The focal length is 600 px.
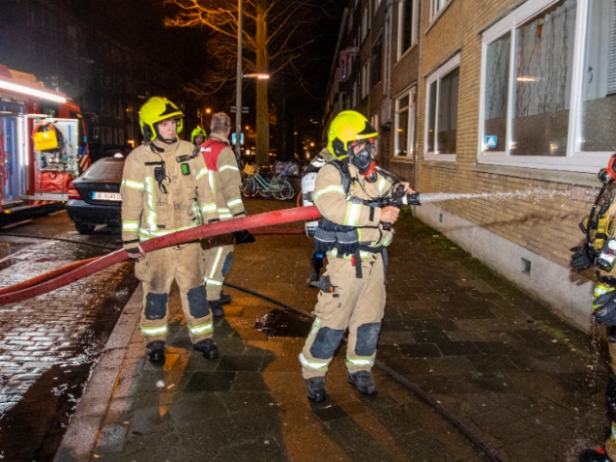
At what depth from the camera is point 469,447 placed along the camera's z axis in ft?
11.0

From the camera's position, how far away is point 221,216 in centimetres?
545

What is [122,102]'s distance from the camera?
5336cm

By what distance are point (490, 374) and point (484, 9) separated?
6426 millimetres

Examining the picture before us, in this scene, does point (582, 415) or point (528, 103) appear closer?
point (582, 415)

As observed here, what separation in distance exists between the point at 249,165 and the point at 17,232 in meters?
10.3

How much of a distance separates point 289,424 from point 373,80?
863 inches

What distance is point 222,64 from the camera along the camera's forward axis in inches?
1056

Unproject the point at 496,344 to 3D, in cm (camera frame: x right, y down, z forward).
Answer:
(157, 95, 505)

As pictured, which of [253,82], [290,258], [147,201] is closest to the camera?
[147,201]

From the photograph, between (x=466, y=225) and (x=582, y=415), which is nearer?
(x=582, y=415)

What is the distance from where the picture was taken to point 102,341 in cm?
530

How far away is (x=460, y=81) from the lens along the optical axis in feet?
33.0

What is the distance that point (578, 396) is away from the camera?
4.03 metres

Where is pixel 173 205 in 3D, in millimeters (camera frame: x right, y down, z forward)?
(-1026, -195, 4507)

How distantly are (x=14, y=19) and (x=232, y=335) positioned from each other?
34007mm

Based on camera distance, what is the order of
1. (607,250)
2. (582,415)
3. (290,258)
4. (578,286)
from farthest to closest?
(290,258)
(578,286)
(582,415)
(607,250)

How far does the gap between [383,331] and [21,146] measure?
405 inches

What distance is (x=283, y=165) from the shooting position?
69.6ft

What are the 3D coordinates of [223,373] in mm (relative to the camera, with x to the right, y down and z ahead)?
(-623, 1054, 4360)

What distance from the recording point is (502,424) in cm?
363

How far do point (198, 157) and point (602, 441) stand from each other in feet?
10.8

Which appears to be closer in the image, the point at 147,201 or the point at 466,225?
the point at 147,201
